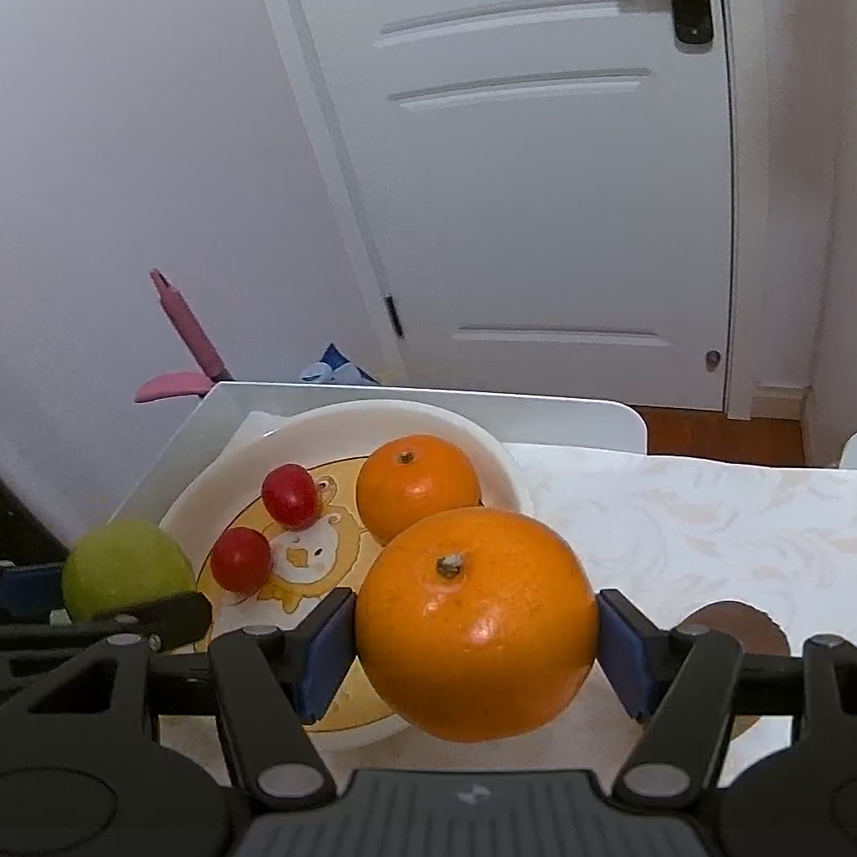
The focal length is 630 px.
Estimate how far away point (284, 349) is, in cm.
117.0
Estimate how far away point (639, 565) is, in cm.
27.4
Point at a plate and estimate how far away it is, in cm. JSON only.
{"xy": [335, 439], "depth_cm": 34.8}
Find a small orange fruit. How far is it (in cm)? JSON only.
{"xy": [474, 612], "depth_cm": 11.6}
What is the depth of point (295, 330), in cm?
119.3
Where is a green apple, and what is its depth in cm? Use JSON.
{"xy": [127, 563], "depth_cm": 19.6}
